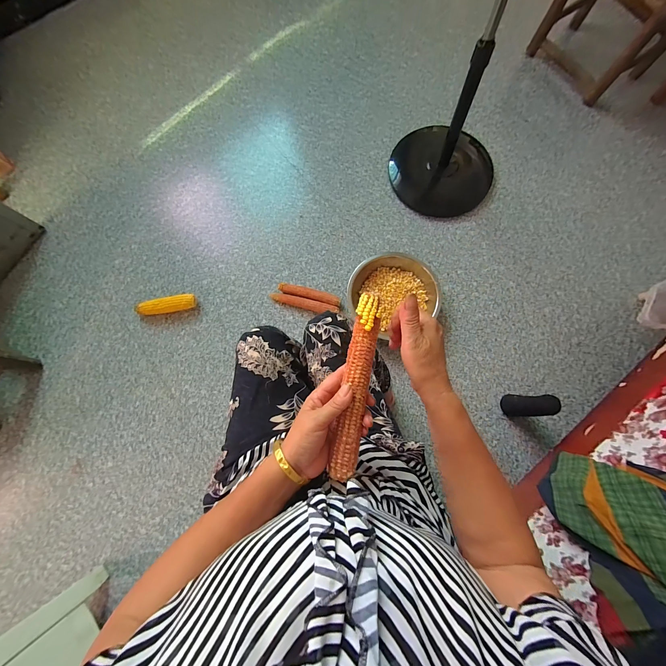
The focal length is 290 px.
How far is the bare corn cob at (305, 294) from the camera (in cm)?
93.5
